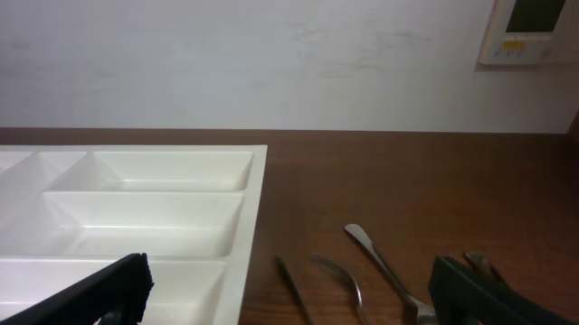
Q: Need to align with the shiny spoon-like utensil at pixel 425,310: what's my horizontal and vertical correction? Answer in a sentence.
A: Shift 123 mm to the right and 158 mm down.
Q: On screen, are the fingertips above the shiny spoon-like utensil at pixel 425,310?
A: Yes.
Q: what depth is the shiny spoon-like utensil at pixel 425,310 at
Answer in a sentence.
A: Its depth is about 260 mm.
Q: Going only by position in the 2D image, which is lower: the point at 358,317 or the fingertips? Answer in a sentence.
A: The point at 358,317 is lower in the 2D image.
